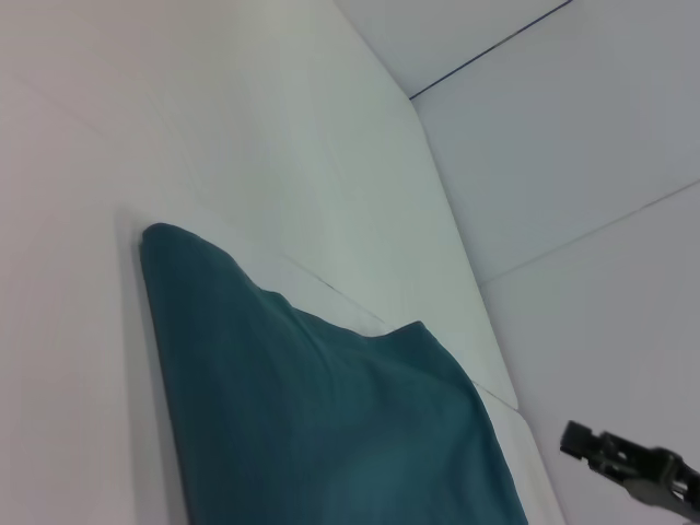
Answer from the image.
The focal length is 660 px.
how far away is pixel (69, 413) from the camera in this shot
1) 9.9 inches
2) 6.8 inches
1
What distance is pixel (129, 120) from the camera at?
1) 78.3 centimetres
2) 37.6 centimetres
2
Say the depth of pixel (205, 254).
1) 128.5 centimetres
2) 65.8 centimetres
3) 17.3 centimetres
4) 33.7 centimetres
4
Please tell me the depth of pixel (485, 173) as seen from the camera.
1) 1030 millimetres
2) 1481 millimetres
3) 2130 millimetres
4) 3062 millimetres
1
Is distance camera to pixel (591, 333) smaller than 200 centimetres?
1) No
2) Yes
2
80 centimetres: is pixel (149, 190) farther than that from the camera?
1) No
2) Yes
1
